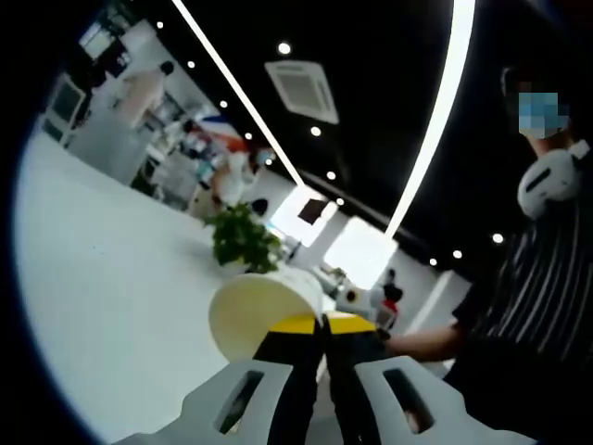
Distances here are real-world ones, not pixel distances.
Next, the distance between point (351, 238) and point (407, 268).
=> Measured point to point, point (351, 238) and point (407, 268) are 1.74m apart.
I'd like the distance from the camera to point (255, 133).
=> Point (255, 133) appears at a camera distance of 4.87m.
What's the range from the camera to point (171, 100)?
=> The depth at point (171, 100) is 2.87m.
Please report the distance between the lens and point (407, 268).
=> Measured from the camera, point (407, 268) is 4.84m away.
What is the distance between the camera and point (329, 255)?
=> The depth of point (329, 255) is 5.12m.
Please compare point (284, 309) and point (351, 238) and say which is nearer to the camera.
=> Comparing how far point (284, 309) and point (351, 238) are from the camera, the nearer is point (284, 309).
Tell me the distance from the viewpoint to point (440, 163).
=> The depth at point (440, 163) is 2.25m.
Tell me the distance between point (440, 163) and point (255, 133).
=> From point (440, 163) to point (255, 133) it is 4.66m.
